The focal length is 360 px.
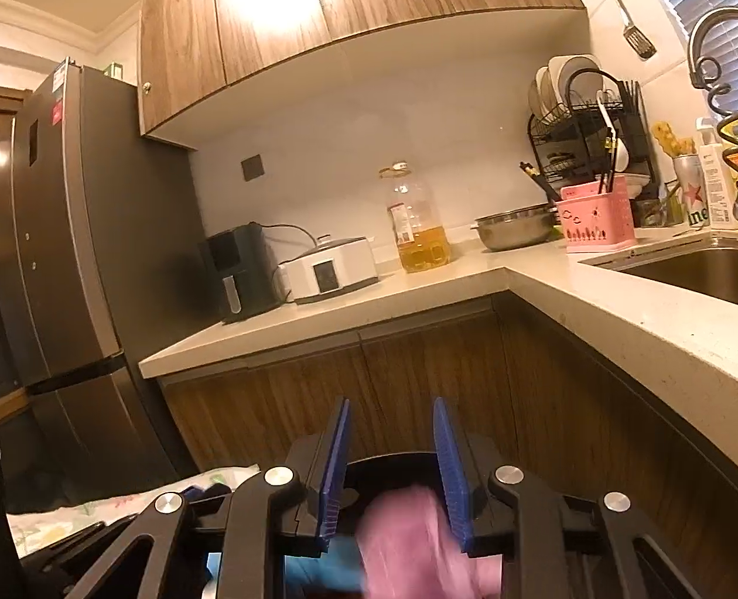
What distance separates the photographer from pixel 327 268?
1001 mm

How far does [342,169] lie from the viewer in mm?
1269

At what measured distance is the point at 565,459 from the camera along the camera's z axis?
1.796 ft

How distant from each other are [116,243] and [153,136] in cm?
44.3

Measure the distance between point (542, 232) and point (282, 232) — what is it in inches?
35.69

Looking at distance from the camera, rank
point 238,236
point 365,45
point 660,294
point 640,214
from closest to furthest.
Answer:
1. point 660,294
2. point 640,214
3. point 365,45
4. point 238,236

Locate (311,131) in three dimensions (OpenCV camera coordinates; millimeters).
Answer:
(-224, -638, 1263)

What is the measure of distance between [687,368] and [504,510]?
0.179 m

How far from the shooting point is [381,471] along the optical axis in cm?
30.7

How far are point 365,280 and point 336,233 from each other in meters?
0.326

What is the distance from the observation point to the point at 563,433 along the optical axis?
553 millimetres

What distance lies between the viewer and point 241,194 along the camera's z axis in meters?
1.335

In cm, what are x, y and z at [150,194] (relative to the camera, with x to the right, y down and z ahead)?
(-75.5, -37.1, 105.2)

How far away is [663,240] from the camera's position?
529 mm

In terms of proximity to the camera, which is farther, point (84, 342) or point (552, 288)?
point (84, 342)

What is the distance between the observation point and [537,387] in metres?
0.681

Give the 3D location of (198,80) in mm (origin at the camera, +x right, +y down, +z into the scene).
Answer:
(-562, -716, 928)

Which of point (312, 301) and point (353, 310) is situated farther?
point (312, 301)

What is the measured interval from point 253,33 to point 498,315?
3.613 feet

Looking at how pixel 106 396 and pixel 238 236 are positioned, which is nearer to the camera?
pixel 106 396

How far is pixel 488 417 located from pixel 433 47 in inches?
45.39

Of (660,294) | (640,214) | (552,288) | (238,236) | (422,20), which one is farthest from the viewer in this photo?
(238,236)

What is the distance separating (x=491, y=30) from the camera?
902 millimetres
